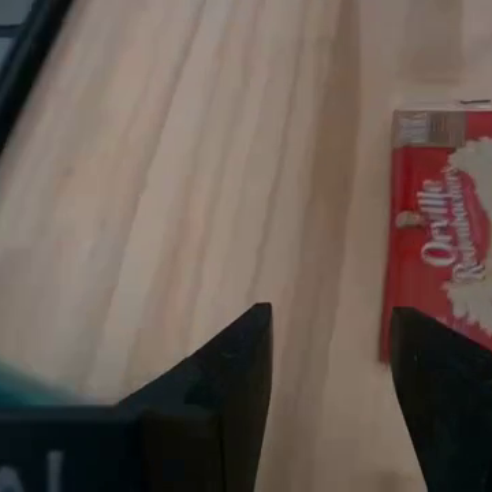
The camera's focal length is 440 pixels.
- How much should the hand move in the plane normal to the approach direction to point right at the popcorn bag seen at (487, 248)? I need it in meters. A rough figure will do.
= 0.10 to the right, then 0.03 down
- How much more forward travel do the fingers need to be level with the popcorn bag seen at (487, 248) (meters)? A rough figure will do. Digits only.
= 0.14
